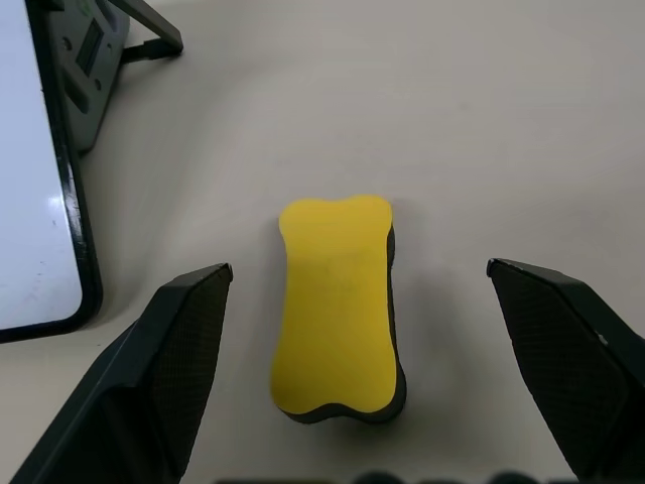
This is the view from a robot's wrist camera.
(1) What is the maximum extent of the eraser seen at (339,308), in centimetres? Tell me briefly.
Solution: 6.3 cm.
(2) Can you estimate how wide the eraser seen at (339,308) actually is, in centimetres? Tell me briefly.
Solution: Somewhere near 2.9 cm.
